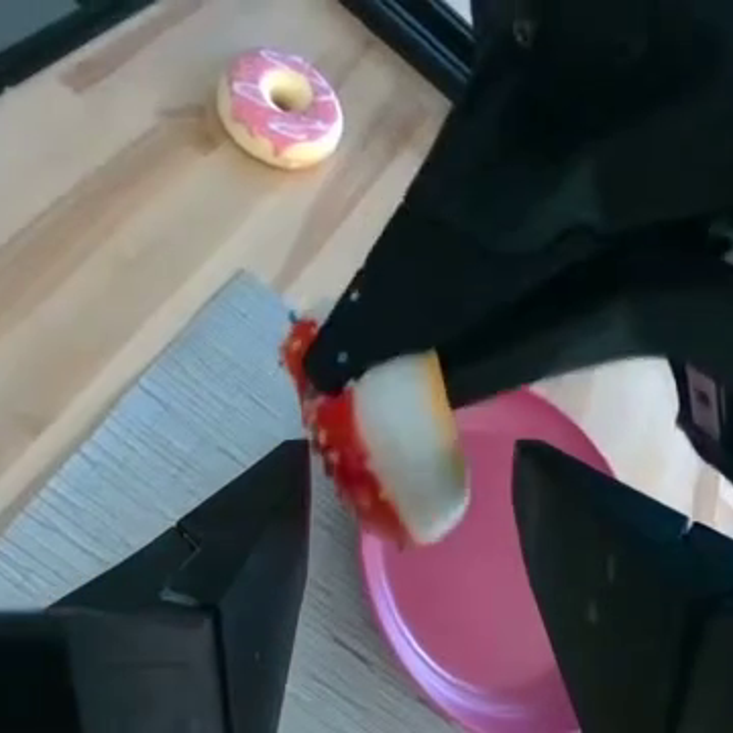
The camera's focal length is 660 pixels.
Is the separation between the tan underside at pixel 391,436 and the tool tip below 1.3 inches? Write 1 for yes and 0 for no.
1
